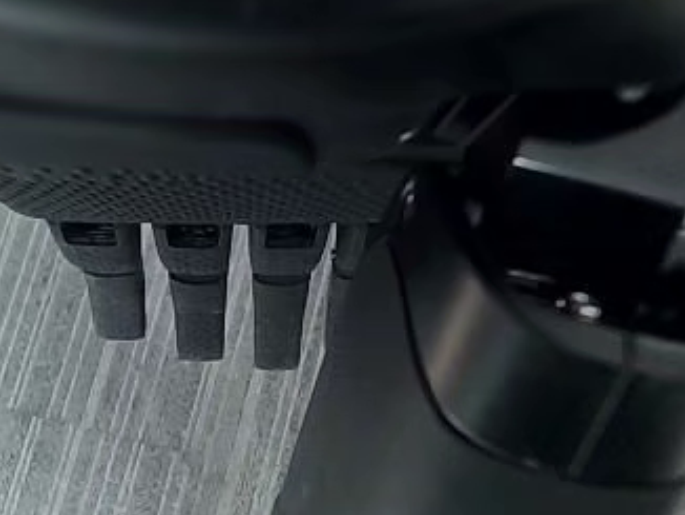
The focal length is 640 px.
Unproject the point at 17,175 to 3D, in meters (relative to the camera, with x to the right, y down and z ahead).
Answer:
(-0.036, -0.009, 0.068)

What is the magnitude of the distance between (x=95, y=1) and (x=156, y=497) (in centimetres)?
54.2

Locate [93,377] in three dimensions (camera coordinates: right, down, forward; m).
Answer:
(-0.224, 0.108, 0.543)

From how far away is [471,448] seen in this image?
56 millimetres

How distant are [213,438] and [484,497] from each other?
0.509m

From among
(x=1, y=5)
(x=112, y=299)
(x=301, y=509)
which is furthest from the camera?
(x=112, y=299)

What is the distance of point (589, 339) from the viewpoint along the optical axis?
52mm

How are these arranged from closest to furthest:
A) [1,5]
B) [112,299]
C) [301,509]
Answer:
[1,5], [301,509], [112,299]

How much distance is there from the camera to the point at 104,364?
0.546 meters

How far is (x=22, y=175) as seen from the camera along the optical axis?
2.67 inches

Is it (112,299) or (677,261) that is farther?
(112,299)

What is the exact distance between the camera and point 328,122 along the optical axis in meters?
0.058

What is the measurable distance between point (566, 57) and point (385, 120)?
0.015 m

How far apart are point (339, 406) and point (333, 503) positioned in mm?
11

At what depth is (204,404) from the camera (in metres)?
0.538

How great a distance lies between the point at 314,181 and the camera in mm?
71

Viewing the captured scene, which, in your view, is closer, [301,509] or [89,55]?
[89,55]

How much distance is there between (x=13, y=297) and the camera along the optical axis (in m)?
0.562

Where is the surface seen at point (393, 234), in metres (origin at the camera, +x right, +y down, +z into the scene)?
(0.005, -0.002, 0.065)

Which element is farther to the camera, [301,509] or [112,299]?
[112,299]

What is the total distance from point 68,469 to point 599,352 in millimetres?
569

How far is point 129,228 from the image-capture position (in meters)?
0.108

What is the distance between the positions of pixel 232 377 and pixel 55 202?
1.579 ft
